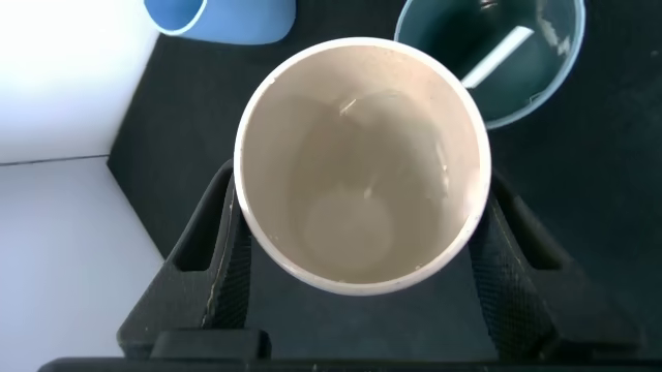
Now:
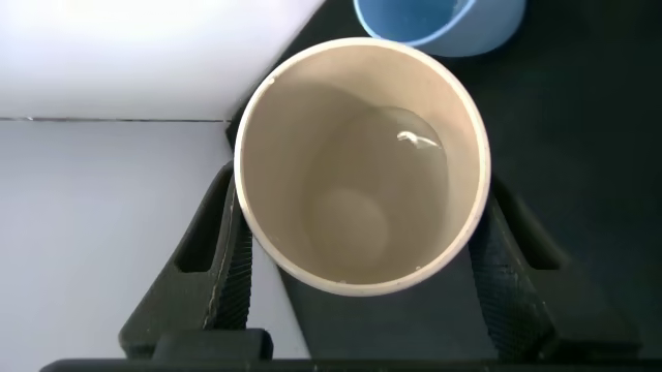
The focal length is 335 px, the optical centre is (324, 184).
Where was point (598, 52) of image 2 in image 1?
[345, 24]
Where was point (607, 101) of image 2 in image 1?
hidden
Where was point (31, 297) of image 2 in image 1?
out of view
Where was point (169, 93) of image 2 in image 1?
[37, 132]
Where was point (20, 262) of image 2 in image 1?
out of view
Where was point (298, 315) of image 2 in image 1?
hidden
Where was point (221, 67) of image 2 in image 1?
[87, 99]
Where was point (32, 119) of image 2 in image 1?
out of view
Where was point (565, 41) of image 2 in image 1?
[325, 21]
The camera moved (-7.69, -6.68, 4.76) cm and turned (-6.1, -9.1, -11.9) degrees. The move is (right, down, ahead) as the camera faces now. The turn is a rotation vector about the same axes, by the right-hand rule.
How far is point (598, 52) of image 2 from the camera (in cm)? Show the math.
Match in image 1: (345, 24)
Lens distortion: small
With the camera's turn undone = (345, 24) rotated by (6.1, 9.1, 11.9) degrees = (442, -14)
Disparity in x = 442 - 598 = -156 px
Pixels from centre = 442 - 324 = 118 px
Depth = (focal length × move right - pixels from centre × move ahead) / disparity = (335 × (-7.69) - 118 × 4.76) / (-156) = (-2576.15 - 561.68) / (-156) = -3137.83 / (-156) = 20.1 cm
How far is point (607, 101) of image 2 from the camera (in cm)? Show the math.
Match in image 1: hidden, so can't triangulate
Depth ≈ 19.7 cm
